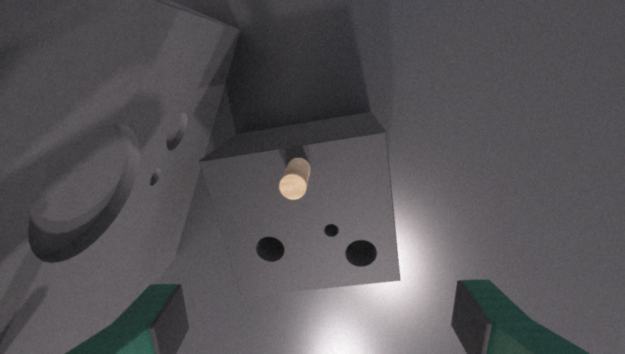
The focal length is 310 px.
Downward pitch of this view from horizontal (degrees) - 70 degrees
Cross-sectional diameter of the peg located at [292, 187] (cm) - 1 centimetre
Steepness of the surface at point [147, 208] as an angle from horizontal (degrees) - 90 degrees
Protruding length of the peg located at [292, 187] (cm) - 2 centimetres
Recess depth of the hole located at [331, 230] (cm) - 1 centimetre
